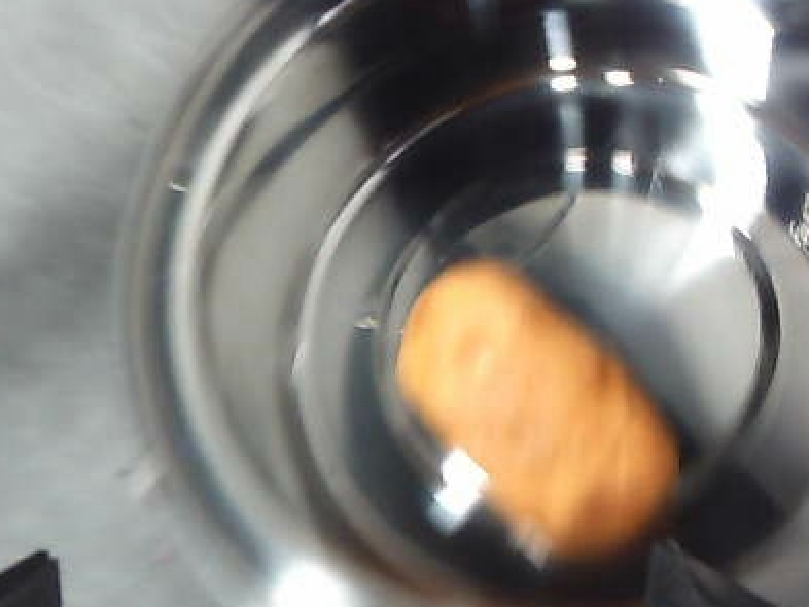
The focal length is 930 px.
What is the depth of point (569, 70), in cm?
30.5
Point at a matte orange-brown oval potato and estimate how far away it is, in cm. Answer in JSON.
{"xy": [499, 369], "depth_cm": 26.3}
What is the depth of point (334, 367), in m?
0.335
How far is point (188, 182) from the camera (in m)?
0.282
